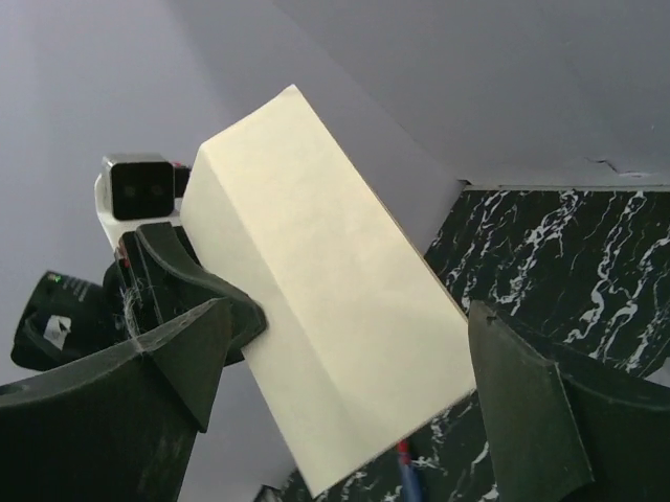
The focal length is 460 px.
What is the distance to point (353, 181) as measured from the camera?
22.7cm

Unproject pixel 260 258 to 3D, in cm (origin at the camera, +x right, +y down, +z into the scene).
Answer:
(-3.7, 0.4, 23.1)

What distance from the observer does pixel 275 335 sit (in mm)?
230

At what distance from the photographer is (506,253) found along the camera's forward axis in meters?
0.738

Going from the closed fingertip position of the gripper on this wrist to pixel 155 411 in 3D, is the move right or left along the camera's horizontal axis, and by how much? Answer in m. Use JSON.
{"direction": "left", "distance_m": 0.042}

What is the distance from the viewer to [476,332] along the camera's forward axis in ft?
0.436

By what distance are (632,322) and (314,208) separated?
0.471 m

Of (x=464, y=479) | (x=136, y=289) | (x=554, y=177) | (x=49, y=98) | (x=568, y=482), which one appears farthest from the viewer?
(x=554, y=177)

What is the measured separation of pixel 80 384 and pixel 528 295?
66.3 cm

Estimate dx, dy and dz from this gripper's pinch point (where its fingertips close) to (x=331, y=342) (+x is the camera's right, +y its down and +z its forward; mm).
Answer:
(-5, 23, 59)

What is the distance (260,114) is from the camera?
251 millimetres

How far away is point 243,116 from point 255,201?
23.43 inches

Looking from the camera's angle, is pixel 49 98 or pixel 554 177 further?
pixel 554 177

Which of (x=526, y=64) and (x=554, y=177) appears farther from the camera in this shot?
(x=554, y=177)

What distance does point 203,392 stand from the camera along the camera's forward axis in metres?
0.127

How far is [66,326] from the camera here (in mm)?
339

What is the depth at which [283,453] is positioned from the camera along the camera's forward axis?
0.890 m

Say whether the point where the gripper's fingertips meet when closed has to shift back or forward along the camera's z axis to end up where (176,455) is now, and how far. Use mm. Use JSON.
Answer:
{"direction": "back", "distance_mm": 40}

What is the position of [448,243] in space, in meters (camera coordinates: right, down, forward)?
(0.224, -0.015, 0.876)

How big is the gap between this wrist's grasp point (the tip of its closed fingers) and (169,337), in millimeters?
59

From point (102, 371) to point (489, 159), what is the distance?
841 mm

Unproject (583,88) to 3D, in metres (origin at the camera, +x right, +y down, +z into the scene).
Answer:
(0.316, -0.207, 0.552)

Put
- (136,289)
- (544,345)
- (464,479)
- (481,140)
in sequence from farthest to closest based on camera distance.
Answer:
(481,140) > (464,479) > (136,289) > (544,345)

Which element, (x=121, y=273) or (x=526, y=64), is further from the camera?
(x=526, y=64)

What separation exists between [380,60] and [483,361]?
2.429 feet

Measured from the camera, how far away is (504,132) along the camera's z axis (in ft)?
2.411

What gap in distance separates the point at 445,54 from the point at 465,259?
347 millimetres
